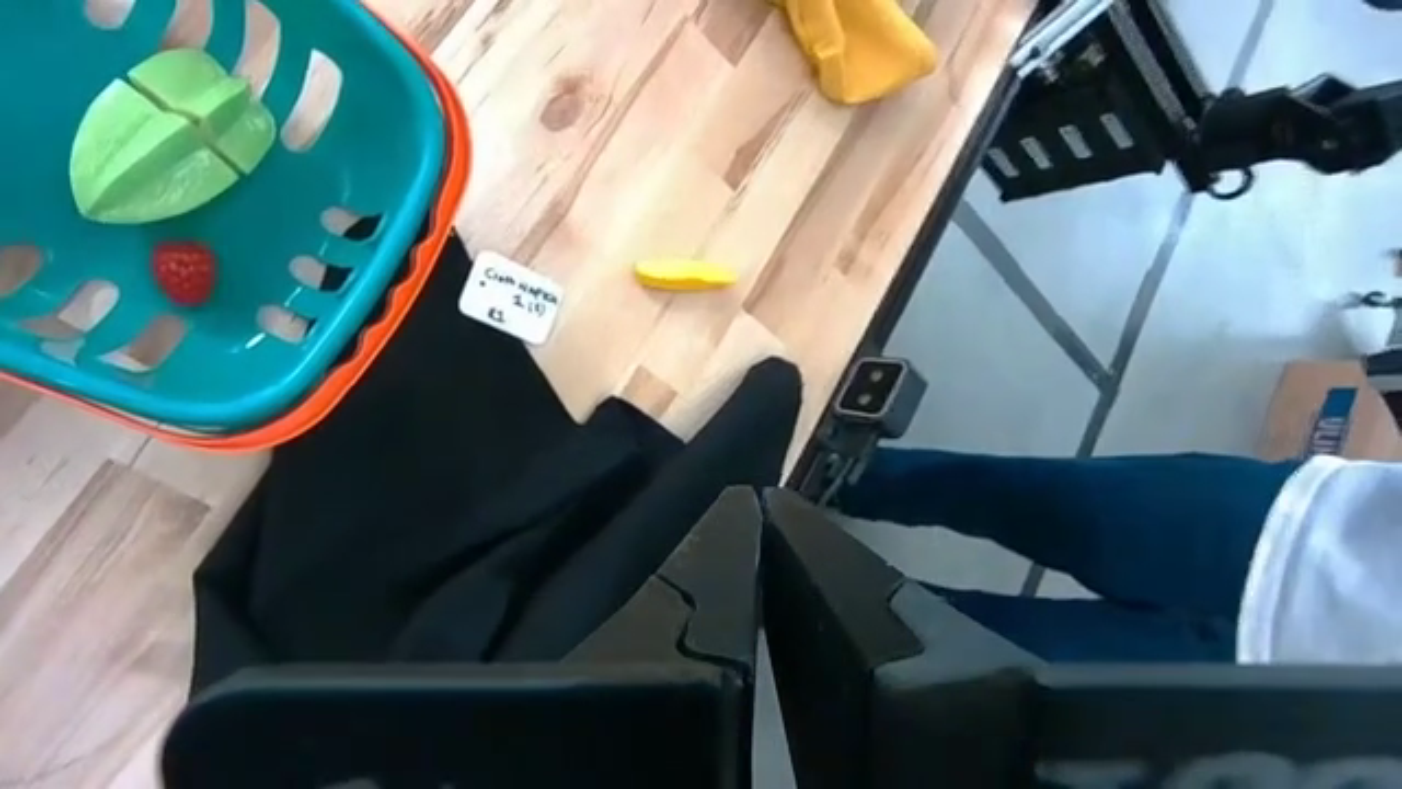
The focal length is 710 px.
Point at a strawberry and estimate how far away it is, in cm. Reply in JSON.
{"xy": [187, 266], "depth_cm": 29.5}
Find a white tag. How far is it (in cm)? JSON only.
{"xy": [509, 299], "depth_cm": 37.6}
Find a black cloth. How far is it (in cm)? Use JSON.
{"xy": [450, 529], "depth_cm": 35.2}
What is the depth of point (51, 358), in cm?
21.2
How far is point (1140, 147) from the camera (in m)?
0.71
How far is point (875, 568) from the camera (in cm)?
7.7
